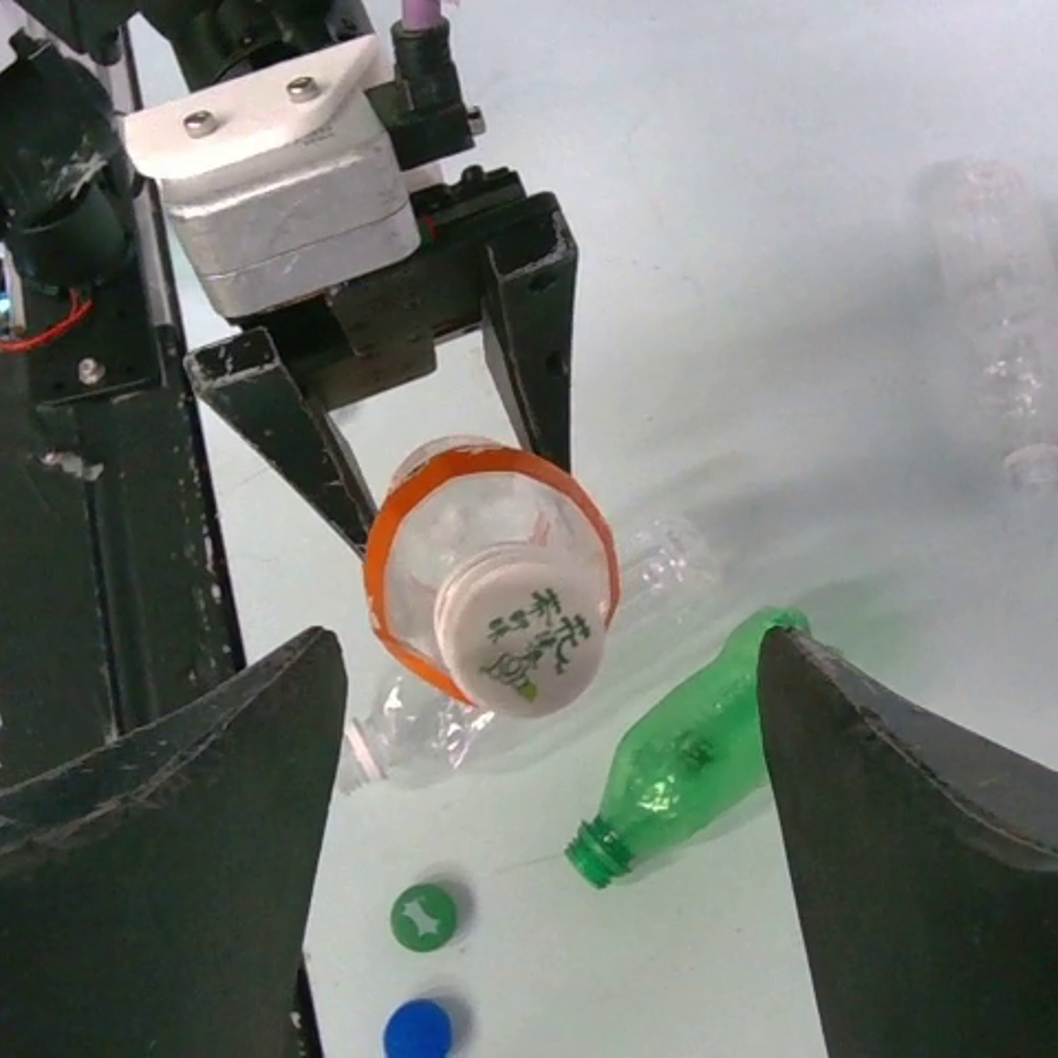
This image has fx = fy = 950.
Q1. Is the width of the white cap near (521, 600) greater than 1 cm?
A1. Yes

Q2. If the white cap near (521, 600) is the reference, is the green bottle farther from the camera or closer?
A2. Farther

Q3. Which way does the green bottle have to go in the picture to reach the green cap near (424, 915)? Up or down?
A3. Down

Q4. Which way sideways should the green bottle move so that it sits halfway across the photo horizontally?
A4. Left

